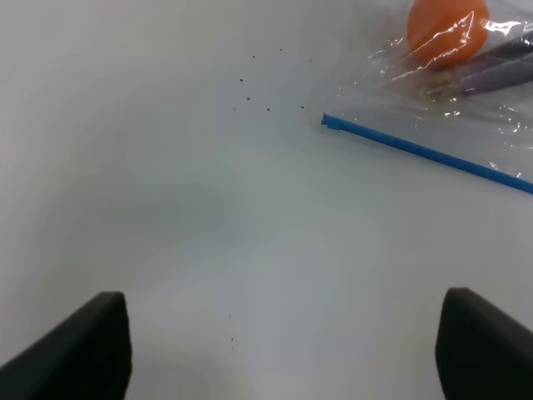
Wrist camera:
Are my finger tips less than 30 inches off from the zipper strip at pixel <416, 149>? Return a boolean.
true
